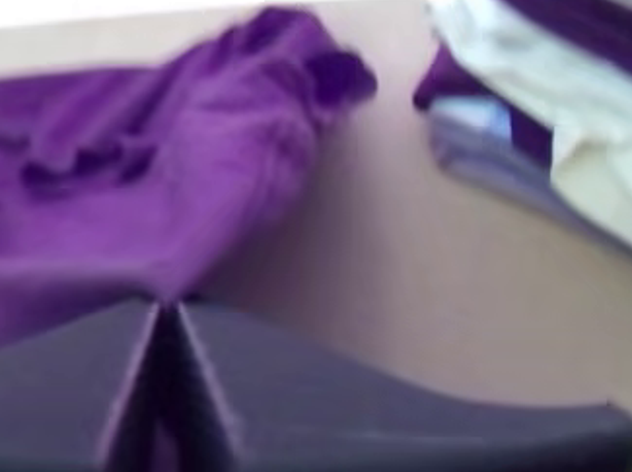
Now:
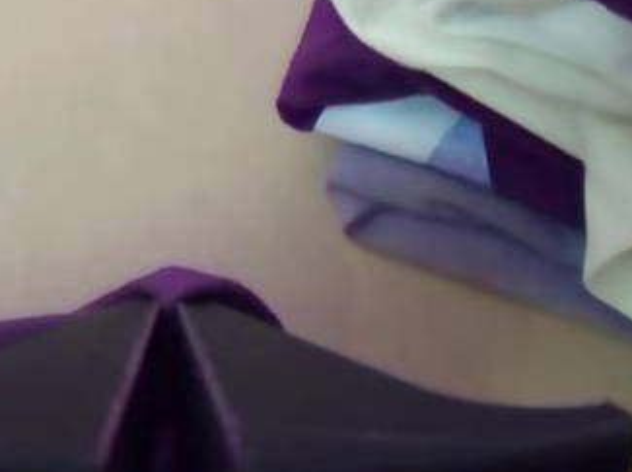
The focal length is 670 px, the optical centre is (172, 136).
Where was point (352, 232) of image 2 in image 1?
[443, 164]
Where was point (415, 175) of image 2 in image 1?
[478, 137]
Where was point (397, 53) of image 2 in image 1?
[474, 65]
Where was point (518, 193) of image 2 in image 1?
[525, 145]
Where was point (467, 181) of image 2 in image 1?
[502, 139]
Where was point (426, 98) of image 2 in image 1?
[487, 99]
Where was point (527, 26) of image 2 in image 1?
[528, 52]
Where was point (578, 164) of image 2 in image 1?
[553, 129]
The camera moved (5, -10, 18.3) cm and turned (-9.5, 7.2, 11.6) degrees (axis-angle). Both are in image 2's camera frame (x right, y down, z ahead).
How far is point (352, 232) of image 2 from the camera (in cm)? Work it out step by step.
Same point in image 1: (443, 164)
Lens distortion: too large to triangulate
Depth by eye ≈ 19.5 cm
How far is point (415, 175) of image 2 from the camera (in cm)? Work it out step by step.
Same point in image 1: (478, 137)
Lens distortion: too large to triangulate
Depth by eye ≈ 18.0 cm
